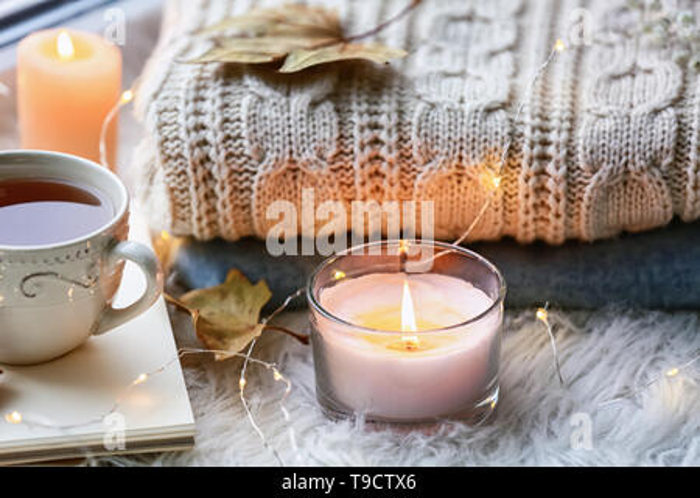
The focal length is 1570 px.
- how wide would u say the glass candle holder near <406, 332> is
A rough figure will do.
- Maybe 9 cm.
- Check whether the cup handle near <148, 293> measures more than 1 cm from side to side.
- yes
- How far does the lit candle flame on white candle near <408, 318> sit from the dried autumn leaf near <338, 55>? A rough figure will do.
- Roughly 16 cm.
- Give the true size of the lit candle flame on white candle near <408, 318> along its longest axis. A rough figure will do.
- 3 cm end to end.
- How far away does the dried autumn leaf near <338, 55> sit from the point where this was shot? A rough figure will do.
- 83 cm, roughly.
